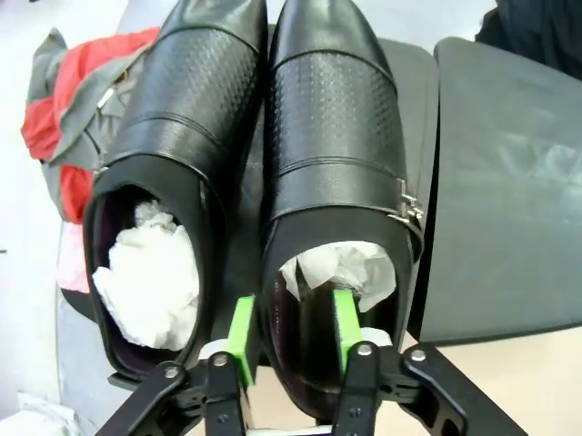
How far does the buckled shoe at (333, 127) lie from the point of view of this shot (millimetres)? The buckled shoe at (333, 127) lies at roughly 154 millimetres from the camera.
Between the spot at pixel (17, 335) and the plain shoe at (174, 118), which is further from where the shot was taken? Comparing the plain shoe at (174, 118) with the spot at pixel (17, 335), the object at greater depth is the spot at pixel (17, 335).
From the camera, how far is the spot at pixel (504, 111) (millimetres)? The spot at pixel (504, 111) lies at roughly 219 millimetres from the camera.
